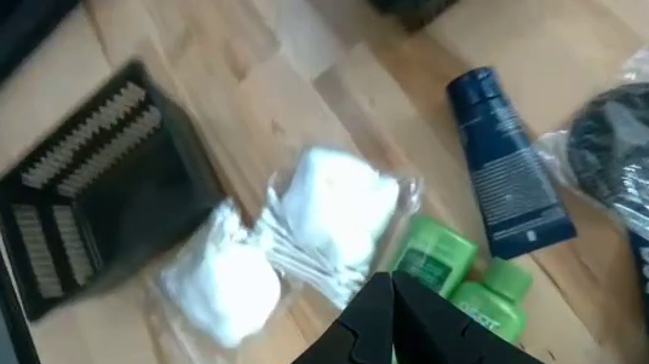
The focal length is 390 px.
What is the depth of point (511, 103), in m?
0.223
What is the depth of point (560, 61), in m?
0.220
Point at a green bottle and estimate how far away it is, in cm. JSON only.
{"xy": [487, 300], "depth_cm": 19.9}
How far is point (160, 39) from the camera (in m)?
0.317
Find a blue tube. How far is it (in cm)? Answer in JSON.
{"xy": [527, 221], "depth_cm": 21.0}
